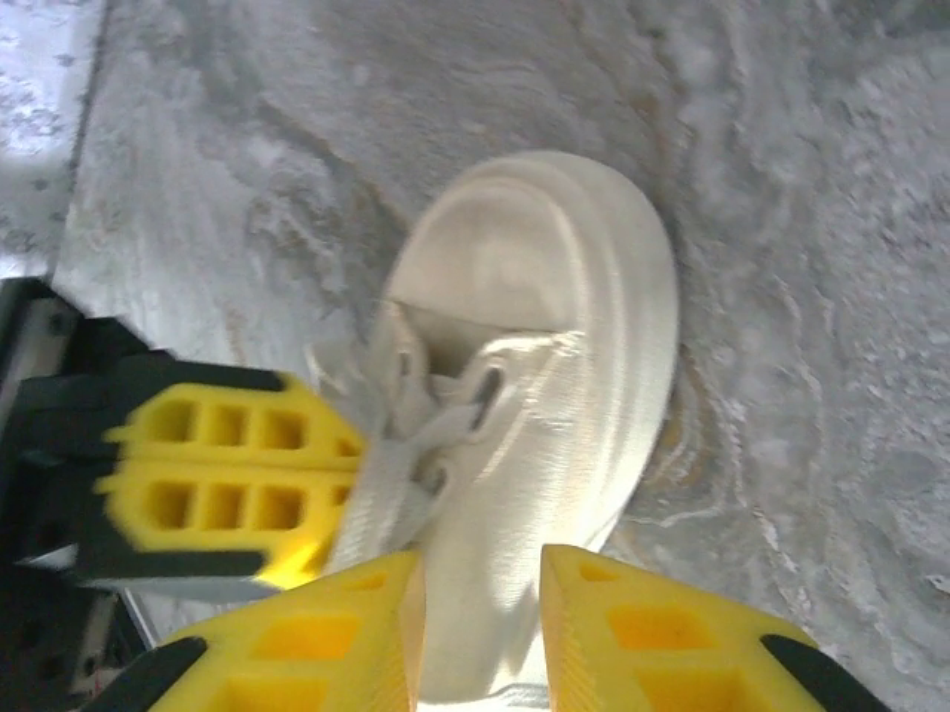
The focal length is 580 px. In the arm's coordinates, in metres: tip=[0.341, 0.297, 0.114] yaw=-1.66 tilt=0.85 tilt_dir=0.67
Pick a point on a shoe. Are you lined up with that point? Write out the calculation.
Shoe: at (515, 370)
Going straight down, the gripper lands at: (688, 509)
Error right in the image: about -0.023 m
Error up in the image: about 0.039 m
Image right, in the arm's axes = (cos(yaw), sin(yaw)) = (cos(-1.66), sin(-1.66)) = (-0.089, -0.996)
Image up, in the arm's axes = (-sin(yaw), cos(yaw)) = (0.996, -0.089)
Move = error right * image right + error up * image up = -0.023 * (-0.089, -0.996) + 0.039 * (0.996, -0.089) = (0.041, 0.019) m
Goal = tip + move = (0.341, 0.297) + (0.041, 0.019) = (0.382, 0.316) m
Distance to move = sqrt(0.041^2 + 0.019^2) = 0.045 m
Lined up (within 0.02 m)? 0.045 >= 0.02, so no
